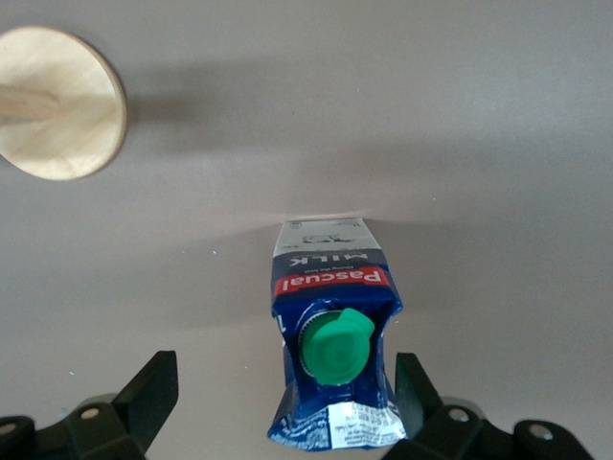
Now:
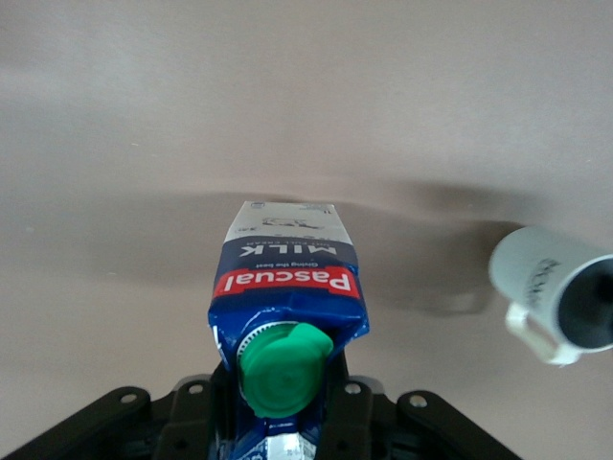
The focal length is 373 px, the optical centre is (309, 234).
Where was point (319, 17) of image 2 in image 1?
[593, 28]
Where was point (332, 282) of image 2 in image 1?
moved
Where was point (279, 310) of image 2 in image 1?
moved
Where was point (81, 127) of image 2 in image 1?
[368, 186]
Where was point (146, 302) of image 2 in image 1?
[431, 342]
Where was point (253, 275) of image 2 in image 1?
moved
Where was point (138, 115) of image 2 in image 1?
[420, 163]
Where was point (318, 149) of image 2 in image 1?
[596, 158]
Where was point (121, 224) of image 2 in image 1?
[406, 271]
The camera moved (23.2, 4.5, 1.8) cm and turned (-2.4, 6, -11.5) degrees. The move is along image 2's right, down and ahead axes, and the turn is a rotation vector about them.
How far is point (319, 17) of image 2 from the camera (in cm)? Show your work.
Match in image 1: (593, 28)
Lens distortion: small
Without the rotation = (593, 28) rotated by (2.4, -6, 11.5) degrees = (574, 78)
Shift in x = 574 - 319 = 255 px
Pixels from centre = 574 - 309 = 265 px
Depth = (focal length * move right - pixels from centre * move ahead) / shift = (373 * 23.2 - 265 * 1.8) / 255 = (8653.6 - 477) / 255 = 8176.6 / 255 = 32.1 cm
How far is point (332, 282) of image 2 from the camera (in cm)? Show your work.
Match in image 1: it moved, so can't triangulate
Estimated depth ~ 15.4 cm
